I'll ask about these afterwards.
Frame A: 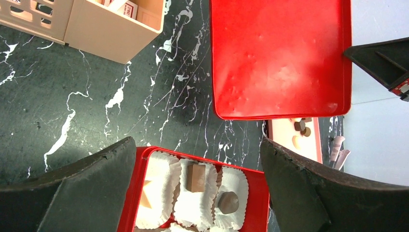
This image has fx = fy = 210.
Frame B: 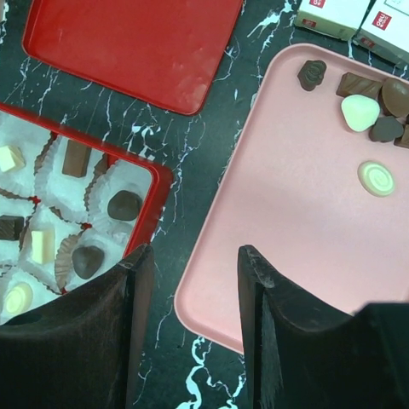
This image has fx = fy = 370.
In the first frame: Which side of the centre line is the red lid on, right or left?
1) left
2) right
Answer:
2)
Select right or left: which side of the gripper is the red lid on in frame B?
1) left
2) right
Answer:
1)
